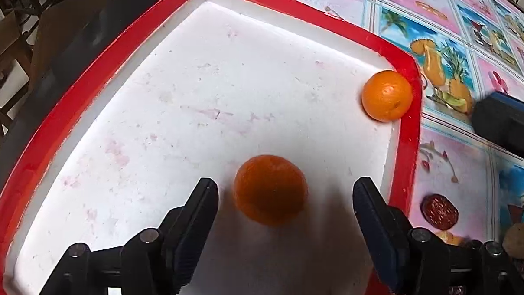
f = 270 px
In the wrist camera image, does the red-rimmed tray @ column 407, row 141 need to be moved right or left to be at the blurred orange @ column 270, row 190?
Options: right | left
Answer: left
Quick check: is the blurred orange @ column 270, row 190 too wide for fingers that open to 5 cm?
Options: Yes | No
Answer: No
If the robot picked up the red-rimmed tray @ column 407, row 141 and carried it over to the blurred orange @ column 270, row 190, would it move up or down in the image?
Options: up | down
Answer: down
